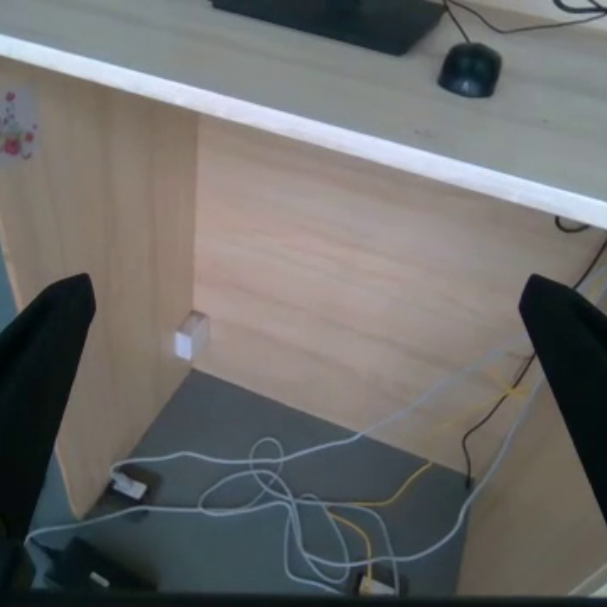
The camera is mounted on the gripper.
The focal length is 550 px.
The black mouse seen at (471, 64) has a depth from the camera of 47.5 centimeters.
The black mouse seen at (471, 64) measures 5.0 centimeters across.
